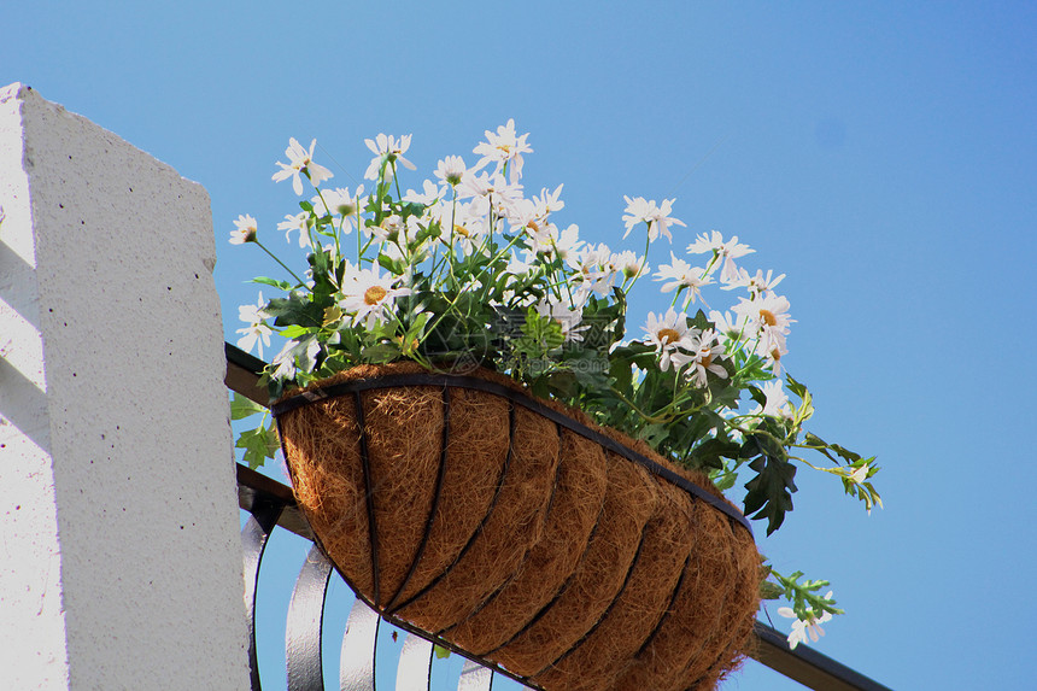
The white daisy flower seen at x=369, y=296 measures 0.07 m across.
The green leaf seen at x=768, y=480 is approximately 0.06 m in width.
The estimated distance from the white daisy flower seen at x=369, y=296 to the green leaf seen at x=768, y=480 is 0.53 m.
The real-world length of the green leaf seen at x=768, y=480 comes to approximately 0.11 m.
In terms of distance to the camera, between the white daisy flower seen at x=369, y=296 and the green leaf seen at x=768, y=480 the larger belongs to the green leaf.
